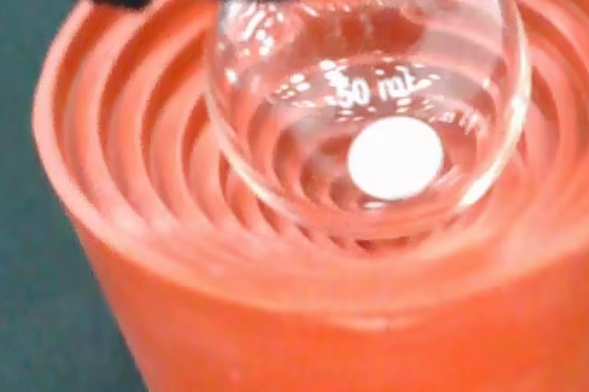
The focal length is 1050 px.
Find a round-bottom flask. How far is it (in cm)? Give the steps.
Position in the image: (368, 95)
Endpoints: (237, 174), (511, 4)
Size in pixels = sqrt((511 - 237)^2 + (174 - 4)^2) = 322 px
Physical size ≈ 4.6 cm
Depth = focal length * physical size / size in pixels = 1050 * 4.6 / 322 = 15.0 cm
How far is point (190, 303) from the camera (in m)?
0.134
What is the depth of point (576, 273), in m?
0.135
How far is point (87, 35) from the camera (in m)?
0.163
